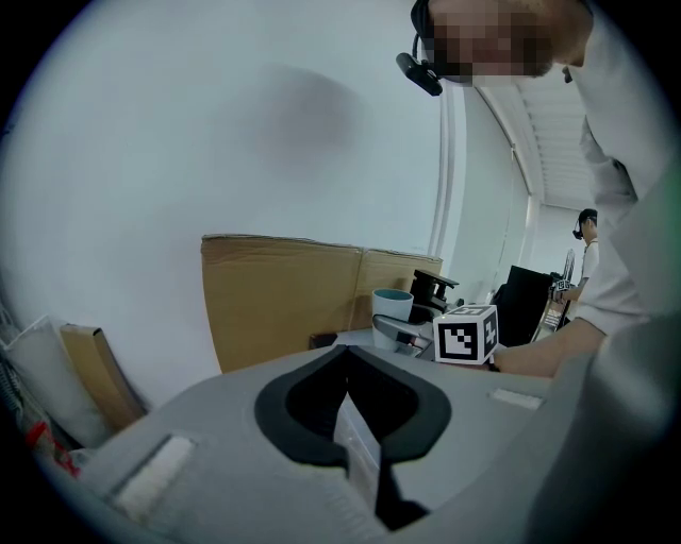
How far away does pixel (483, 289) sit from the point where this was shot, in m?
1.390
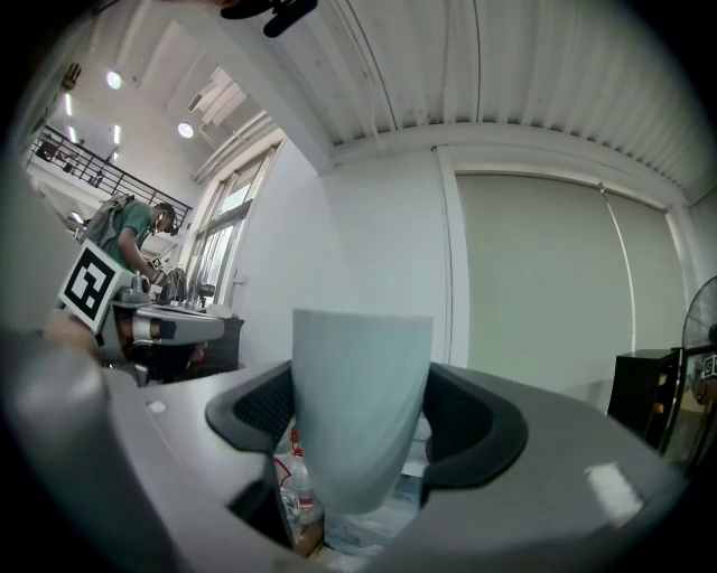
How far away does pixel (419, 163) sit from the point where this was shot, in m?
1.221
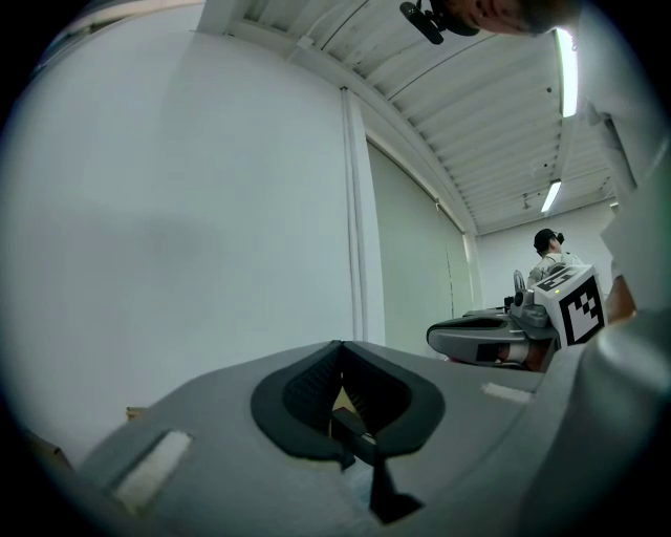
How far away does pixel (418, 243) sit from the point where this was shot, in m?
1.331
